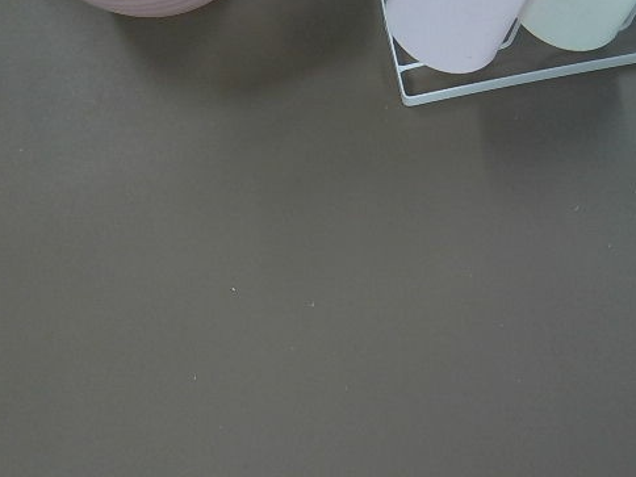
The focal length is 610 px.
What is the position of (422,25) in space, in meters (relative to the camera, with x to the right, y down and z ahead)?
(0.059, -0.121, 0.342)

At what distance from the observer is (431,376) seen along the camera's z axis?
41.2 cm

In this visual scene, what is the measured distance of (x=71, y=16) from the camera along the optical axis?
50.3 centimetres

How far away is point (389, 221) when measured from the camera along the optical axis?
0.438 meters

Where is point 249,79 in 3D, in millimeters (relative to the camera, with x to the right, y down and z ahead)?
(-53, -123, 473)

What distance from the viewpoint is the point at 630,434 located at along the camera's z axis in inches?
15.37

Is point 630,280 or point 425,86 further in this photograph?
point 425,86

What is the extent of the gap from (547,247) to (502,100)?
0.375ft

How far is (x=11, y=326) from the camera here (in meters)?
0.454

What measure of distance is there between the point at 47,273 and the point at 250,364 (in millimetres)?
166

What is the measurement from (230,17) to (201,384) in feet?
0.927

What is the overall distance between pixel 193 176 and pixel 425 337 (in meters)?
0.206

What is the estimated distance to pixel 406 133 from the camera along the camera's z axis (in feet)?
1.476

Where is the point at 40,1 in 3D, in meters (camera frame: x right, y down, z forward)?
(-0.229, -0.196, 0.509)

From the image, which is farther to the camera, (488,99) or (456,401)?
(488,99)

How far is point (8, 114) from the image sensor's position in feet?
1.608

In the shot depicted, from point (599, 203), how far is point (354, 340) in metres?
0.198

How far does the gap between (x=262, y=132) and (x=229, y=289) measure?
121 mm

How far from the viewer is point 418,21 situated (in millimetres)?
343

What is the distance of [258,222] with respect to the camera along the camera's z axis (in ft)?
1.472

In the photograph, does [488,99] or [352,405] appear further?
[488,99]
